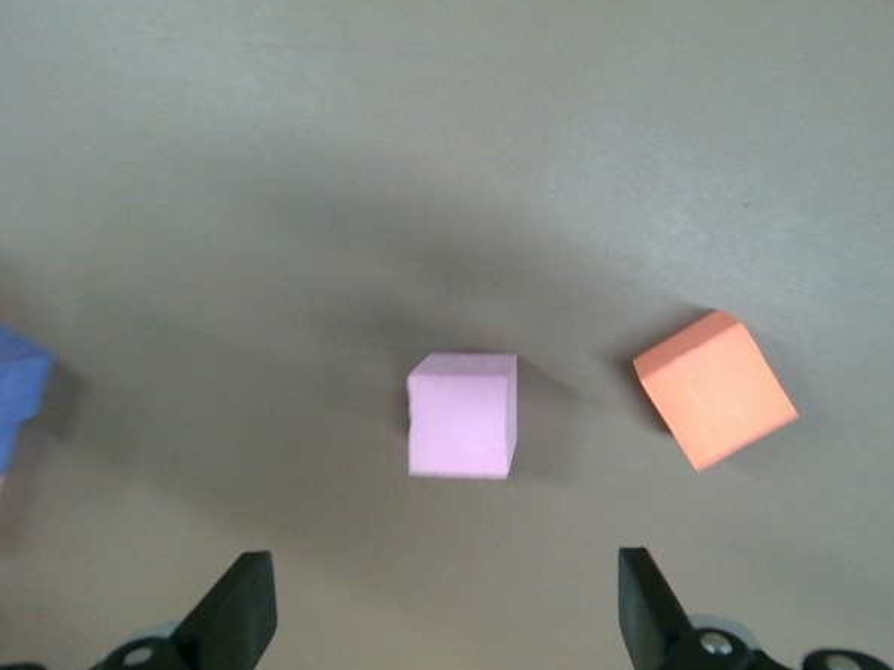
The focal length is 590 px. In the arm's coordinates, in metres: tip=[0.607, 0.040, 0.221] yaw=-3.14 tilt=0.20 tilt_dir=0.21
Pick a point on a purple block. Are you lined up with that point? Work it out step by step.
Purple block: pixel (460, 394)
Going straight down, the gripper lands at: (533, 382)
Gap right in the picture ≈ -0.036 m
Gap up in the picture ≈ 0.005 m (as if seen from straight overhead; perspective puts the point's pixel below the landing spot)
Picture right, in the arm's axes = (cos(yaw), sin(yaw)) = (cos(-3.14), sin(-3.14)) = (-1.000, -0.002)
Picture up, in the arm's axes = (-sin(yaw), cos(yaw)) = (0.002, -1.000)
Move = gap right × picture right + gap up × picture up = -0.036 × (-1.000, -0.002) + 0.005 × (0.002, -1.000) = (0.036, -0.005) m
New position = tip + move = (0.607, 0.040) + (0.036, -0.005) = (0.643, 0.035) m
Length of the move = √(0.036² + (-0.005)²) = 0.036 m
Lined up (within 0.02 m)? 0.036 ≥ 0.02, so no
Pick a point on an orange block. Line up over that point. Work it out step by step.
Orange block: pixel (709, 379)
Going straight down, the gripper lands at: (533, 382)
Gap right in the picture ≈ 0.099 m
Gap up in the picture ≈ 0.018 m
Picture right, in the arm's axes = (cos(yaw), sin(yaw)) = (cos(-3.14), sin(-3.14)) = (-1.000, -0.002)
Picture up, in the arm's axes = (-sin(yaw), cos(yaw)) = (0.002, -1.000)
Move = gap right × picture right + gap up × picture up = 0.099 × (-1.000, -0.002) + 0.018 × (0.002, -1.000) = (-0.099, -0.018) m
New position = tip + move = (0.607, 0.040) + (-0.099, -0.018) = (0.508, 0.022) m
Length of the move = √((-0.099)² + (-0.018)²) = 0.101 m
Lined up already (within 0.02 m)? 0.101 ≥ 0.02, so no
